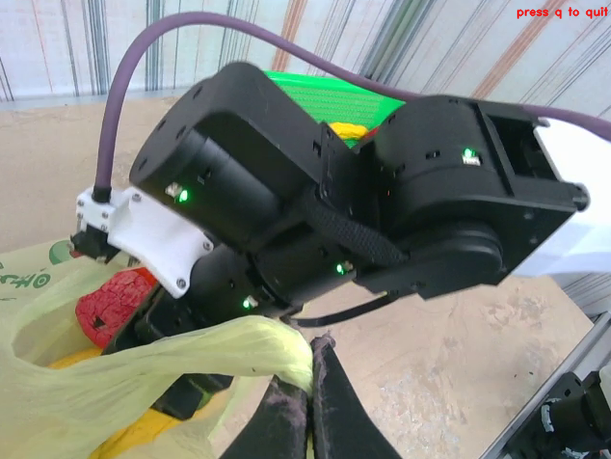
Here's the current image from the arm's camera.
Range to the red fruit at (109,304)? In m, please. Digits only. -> 0.332
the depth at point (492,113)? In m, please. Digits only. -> 0.168
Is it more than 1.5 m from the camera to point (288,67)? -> No
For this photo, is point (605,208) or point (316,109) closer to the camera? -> point (605,208)
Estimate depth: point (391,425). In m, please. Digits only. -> 0.448
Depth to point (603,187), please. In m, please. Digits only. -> 0.149
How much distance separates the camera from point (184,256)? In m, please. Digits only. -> 0.230
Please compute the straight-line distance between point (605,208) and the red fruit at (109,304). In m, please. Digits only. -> 0.354
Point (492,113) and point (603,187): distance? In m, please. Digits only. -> 0.053
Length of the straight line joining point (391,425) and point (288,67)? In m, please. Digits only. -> 0.704
